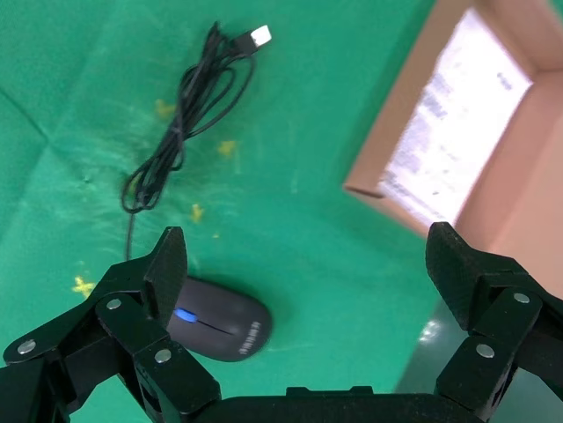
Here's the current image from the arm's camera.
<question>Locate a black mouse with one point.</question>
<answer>(218,320)</answer>
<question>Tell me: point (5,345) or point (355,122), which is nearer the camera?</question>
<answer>Point (5,345).</answer>
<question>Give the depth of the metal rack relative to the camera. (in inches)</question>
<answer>I can't answer that: there isn't a metal rack in the photo.</answer>
